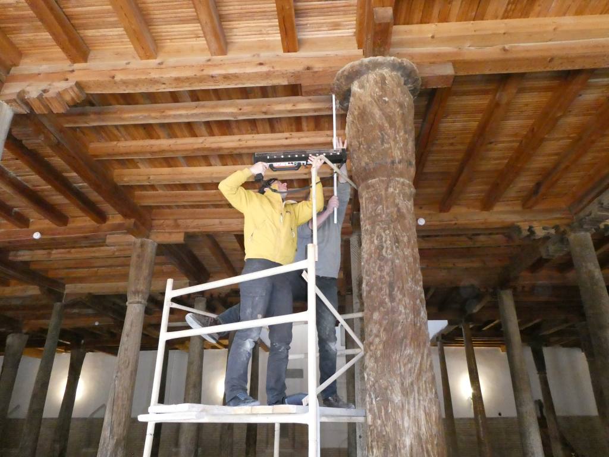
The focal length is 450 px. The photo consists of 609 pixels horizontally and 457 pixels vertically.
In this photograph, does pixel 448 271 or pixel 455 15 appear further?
pixel 448 271

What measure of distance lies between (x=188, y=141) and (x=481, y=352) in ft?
55.7

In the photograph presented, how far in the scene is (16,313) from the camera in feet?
47.1

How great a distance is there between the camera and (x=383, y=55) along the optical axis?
416 centimetres

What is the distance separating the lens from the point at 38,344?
18.6 m

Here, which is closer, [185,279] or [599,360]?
[599,360]

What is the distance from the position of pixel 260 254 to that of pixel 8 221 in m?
6.78

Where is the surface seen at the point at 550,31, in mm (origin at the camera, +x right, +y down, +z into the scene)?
(2379, -1907, 4387)

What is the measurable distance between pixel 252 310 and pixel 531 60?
3.49 m

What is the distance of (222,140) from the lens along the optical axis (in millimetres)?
6020

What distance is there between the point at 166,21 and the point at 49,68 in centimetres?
146

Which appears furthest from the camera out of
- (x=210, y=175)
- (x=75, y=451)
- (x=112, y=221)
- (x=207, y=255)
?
(x=75, y=451)

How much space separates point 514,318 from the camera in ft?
35.2

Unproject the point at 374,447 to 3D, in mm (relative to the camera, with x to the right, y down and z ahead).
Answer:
(405, 1260, 2607)

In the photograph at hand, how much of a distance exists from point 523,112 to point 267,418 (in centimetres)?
497

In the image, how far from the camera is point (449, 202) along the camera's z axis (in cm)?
749

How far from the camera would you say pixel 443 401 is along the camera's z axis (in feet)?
55.6

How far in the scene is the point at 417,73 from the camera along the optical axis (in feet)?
13.0

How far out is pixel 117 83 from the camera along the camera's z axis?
4.72 meters

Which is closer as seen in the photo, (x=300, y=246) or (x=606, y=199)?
(x=300, y=246)

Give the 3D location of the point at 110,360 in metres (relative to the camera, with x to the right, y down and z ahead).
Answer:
(-8.92, 6.05, 20.83)

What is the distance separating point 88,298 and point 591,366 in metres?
14.0

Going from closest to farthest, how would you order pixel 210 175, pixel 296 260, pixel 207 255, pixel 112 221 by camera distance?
pixel 296 260, pixel 210 175, pixel 112 221, pixel 207 255
